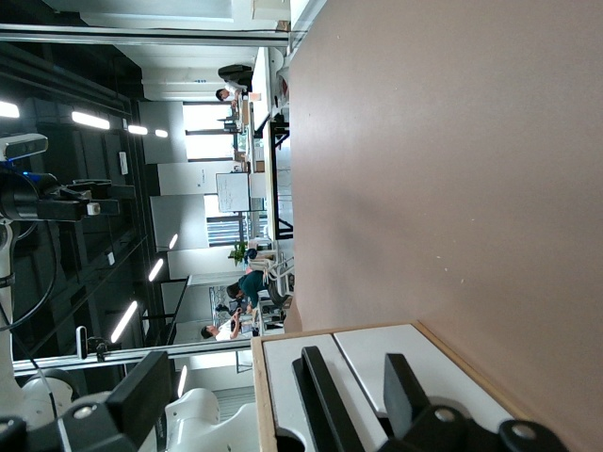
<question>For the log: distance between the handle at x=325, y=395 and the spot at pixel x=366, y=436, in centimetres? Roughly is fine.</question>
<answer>5 cm.</answer>
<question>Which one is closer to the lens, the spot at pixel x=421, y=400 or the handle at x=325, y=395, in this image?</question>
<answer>The spot at pixel x=421, y=400.</answer>
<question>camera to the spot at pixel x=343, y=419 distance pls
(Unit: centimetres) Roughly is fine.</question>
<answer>23 cm.</answer>
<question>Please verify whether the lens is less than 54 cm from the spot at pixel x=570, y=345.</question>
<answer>Yes.</answer>
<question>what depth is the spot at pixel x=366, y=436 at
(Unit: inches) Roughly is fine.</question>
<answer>10 in.</answer>
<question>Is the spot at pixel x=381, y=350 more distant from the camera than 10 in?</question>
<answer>Yes.</answer>
